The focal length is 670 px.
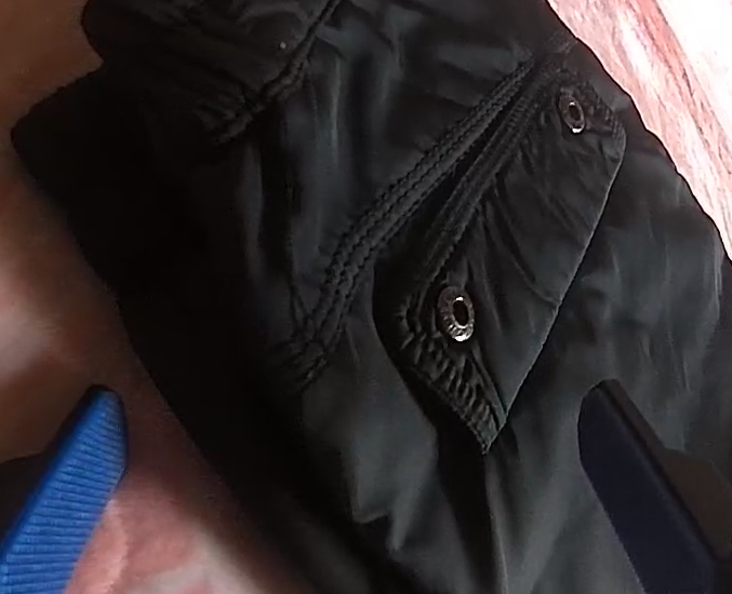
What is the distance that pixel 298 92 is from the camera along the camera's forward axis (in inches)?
4.11

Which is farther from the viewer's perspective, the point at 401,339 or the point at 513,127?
the point at 513,127

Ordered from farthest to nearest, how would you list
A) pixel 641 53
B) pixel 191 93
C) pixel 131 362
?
pixel 641 53
pixel 131 362
pixel 191 93

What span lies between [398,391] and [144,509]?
52mm

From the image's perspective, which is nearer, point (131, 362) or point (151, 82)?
point (151, 82)

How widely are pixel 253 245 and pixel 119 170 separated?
0.033 meters

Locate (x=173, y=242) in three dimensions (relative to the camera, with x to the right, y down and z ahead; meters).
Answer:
(-0.033, -0.009, 0.113)

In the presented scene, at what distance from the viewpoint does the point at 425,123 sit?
0.144m

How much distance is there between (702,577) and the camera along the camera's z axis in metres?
0.072

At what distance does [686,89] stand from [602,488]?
48.7 centimetres

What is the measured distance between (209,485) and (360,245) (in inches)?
2.15

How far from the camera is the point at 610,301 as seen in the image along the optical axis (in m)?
0.173

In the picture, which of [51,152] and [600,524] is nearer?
[51,152]

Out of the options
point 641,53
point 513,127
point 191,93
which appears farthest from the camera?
point 641,53

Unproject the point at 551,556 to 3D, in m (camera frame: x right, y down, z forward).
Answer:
(0.044, 0.063, 0.148)

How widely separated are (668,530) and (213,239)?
0.080 m

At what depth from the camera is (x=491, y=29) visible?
0.544 ft

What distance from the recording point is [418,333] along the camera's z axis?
127 millimetres

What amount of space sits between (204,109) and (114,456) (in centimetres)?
5.9

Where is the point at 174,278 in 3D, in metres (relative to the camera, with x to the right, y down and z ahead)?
(-0.034, -0.003, 0.114)

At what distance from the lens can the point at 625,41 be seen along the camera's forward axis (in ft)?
1.298

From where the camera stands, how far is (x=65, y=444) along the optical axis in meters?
0.091

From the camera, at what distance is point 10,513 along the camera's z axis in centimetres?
7.6
